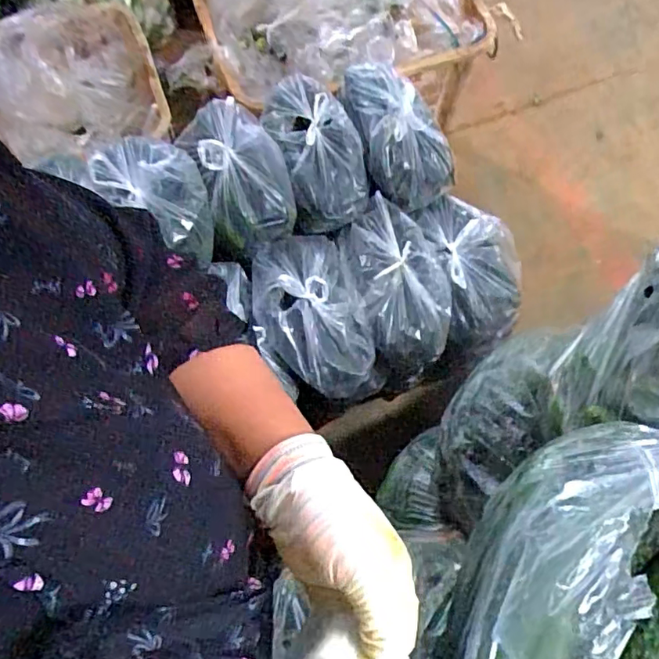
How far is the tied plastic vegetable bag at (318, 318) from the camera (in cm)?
104.8
